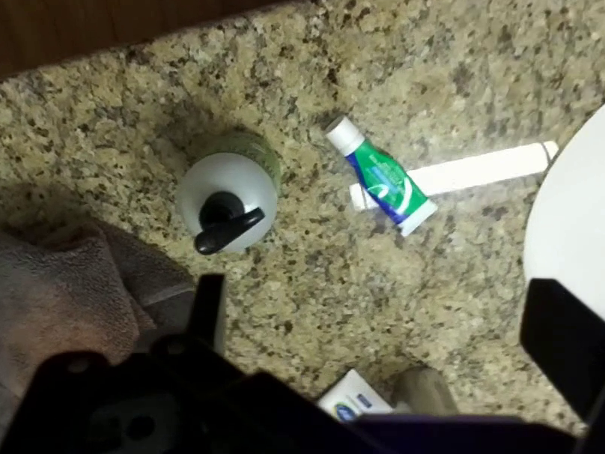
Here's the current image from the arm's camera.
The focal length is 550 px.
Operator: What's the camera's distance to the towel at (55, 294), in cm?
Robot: 38.8
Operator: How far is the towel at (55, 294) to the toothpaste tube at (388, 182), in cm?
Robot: 27.2
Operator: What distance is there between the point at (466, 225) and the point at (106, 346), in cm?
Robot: 31.7
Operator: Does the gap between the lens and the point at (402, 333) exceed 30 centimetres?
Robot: Yes.
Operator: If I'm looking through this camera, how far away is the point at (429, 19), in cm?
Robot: 43.5
